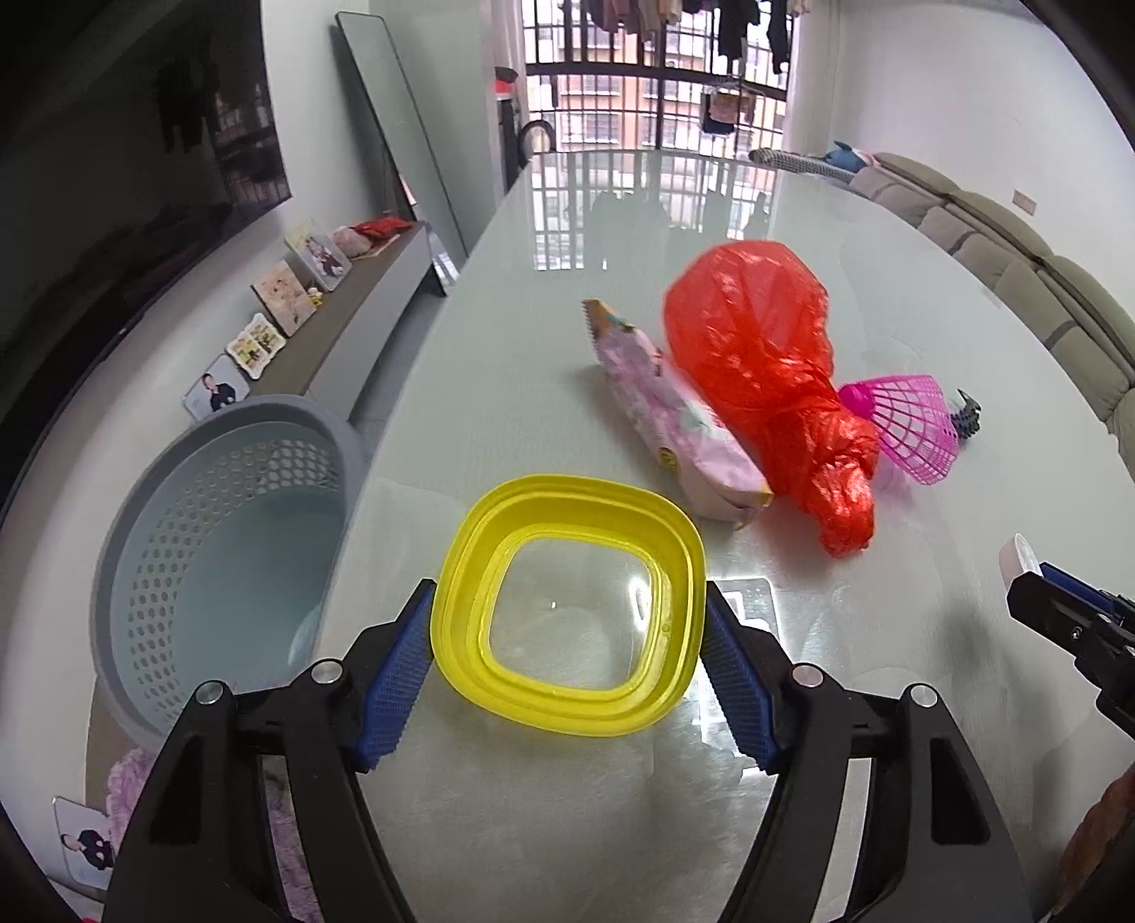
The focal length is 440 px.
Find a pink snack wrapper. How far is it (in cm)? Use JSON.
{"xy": [723, 485], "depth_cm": 15.6}
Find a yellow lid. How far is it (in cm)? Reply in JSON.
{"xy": [636, 520], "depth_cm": 12.7}
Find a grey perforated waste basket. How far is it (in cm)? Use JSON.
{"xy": [222, 546], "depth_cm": 31.1}
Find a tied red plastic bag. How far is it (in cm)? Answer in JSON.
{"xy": [746, 312], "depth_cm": 16.2}
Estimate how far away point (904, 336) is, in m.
0.290
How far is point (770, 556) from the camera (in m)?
0.165
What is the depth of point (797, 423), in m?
0.155
